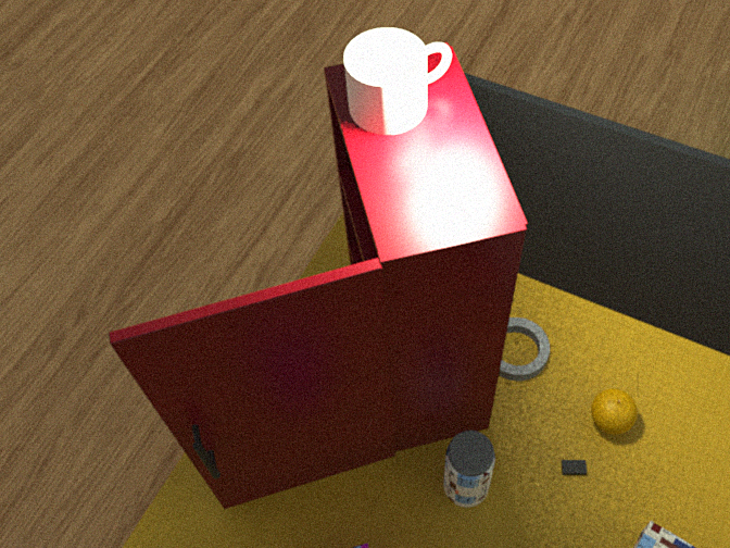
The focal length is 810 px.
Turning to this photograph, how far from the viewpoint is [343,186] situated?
3.666 feet

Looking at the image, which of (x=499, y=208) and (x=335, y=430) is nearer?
(x=499, y=208)

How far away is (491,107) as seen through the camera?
1.52m

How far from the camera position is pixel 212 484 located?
1.17m

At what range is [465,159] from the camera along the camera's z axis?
89.9 cm

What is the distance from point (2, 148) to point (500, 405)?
1931 millimetres

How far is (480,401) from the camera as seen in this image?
3.956ft

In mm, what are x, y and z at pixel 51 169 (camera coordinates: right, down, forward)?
(-956, -320, 2511)

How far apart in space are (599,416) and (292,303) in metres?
0.64

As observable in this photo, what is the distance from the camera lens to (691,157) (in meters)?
1.38

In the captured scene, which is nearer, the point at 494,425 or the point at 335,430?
the point at 335,430

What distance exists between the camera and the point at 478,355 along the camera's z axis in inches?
42.11

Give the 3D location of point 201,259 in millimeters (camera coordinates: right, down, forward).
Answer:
(-459, -41, 2299)

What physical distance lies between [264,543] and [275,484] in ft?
0.29

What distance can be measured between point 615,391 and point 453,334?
40.1 cm

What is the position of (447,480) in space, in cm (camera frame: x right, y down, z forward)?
(12.1, 30.4, 119.6)

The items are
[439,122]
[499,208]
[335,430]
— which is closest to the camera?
[499,208]

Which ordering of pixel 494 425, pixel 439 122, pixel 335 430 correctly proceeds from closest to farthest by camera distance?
pixel 439 122
pixel 335 430
pixel 494 425

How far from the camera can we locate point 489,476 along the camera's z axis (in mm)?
1155

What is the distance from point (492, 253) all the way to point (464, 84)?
0.22 meters

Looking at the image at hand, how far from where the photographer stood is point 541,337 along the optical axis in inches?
53.69

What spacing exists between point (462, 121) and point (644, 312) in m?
1.03
